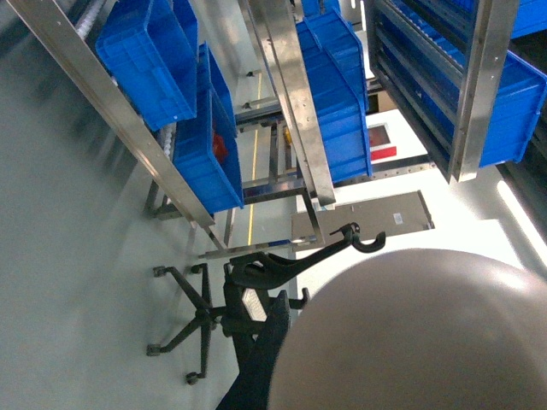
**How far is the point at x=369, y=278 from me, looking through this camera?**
84 millimeters

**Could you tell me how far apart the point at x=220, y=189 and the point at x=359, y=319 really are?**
1408 millimeters

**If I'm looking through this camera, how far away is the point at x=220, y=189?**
1452 millimeters

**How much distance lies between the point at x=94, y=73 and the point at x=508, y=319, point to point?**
1201 millimeters

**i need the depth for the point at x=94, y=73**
1011 millimeters

